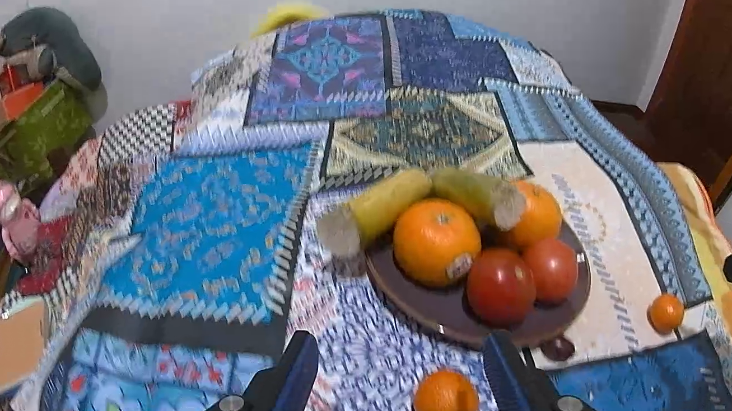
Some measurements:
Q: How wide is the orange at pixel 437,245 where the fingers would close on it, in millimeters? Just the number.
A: 60
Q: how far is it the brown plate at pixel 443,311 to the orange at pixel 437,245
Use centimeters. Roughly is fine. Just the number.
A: 5
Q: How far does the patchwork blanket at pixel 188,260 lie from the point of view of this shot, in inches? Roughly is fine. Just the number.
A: 10
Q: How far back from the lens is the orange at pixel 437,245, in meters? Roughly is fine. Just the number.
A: 0.23
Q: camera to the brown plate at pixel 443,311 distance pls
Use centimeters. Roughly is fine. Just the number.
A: 23
